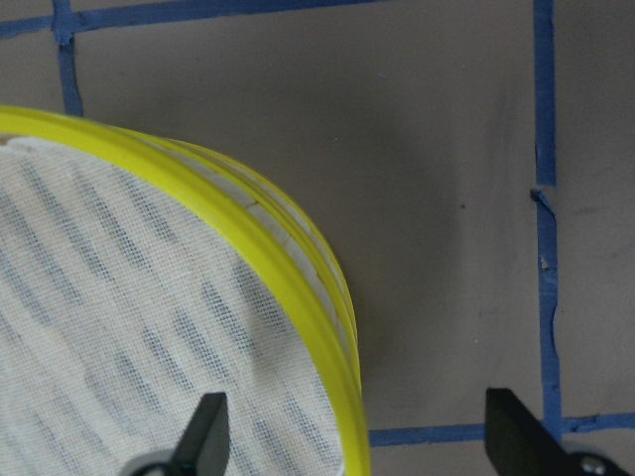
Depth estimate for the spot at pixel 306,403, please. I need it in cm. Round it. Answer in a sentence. The spot at pixel 306,403 appears at a camera distance of 16cm.
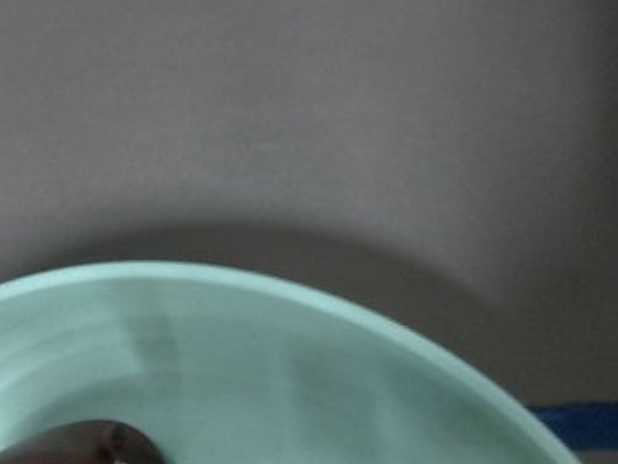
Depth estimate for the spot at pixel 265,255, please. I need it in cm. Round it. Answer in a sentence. The spot at pixel 265,255 appears at a camera distance of 17cm.
